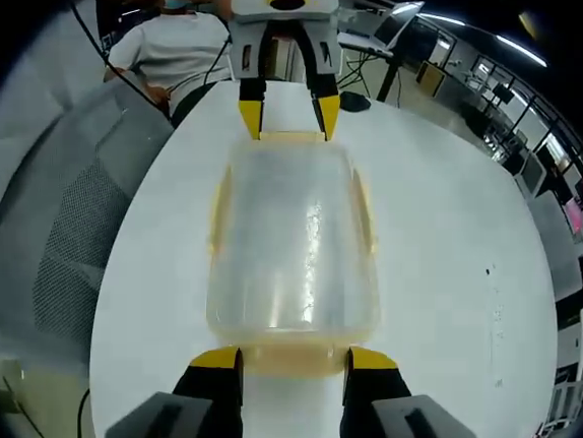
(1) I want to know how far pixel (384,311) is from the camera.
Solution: Depth: 20.7 centimetres.
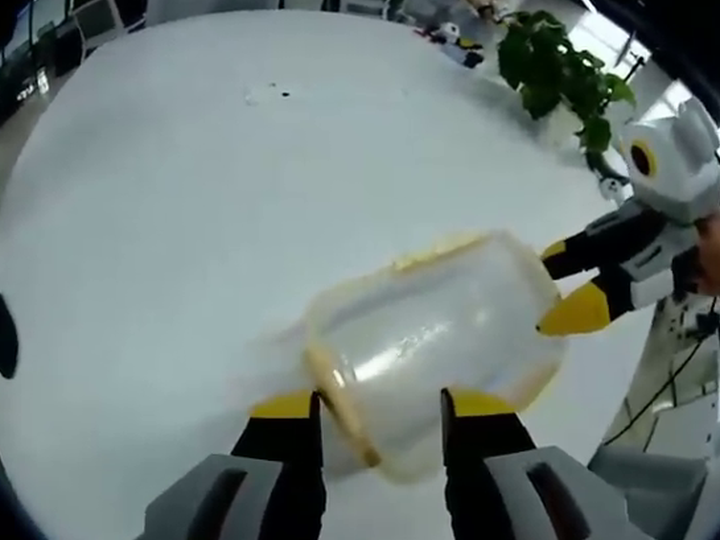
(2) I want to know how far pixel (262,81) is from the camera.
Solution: Depth: 32.2 centimetres.
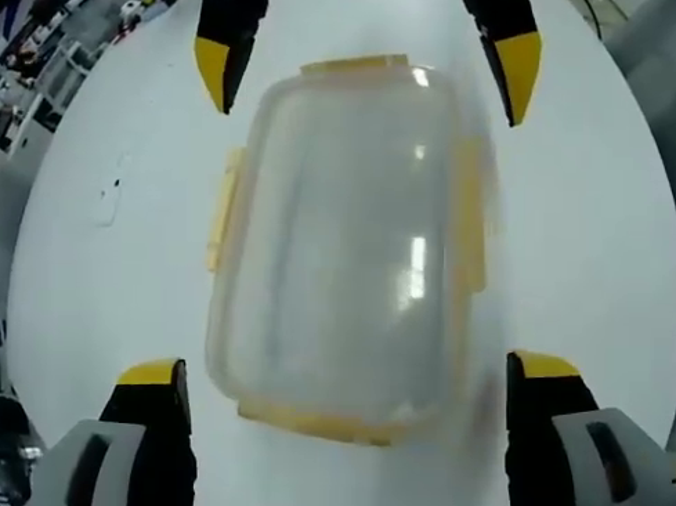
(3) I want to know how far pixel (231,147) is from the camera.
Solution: Depth: 23.8 centimetres.
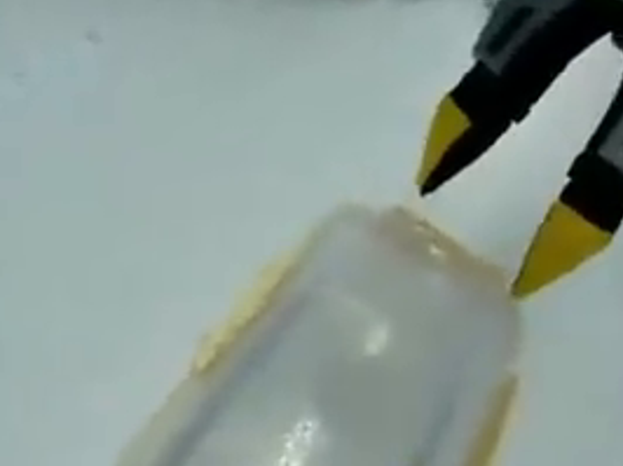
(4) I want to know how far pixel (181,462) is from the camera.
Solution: Depth: 20.5 centimetres.
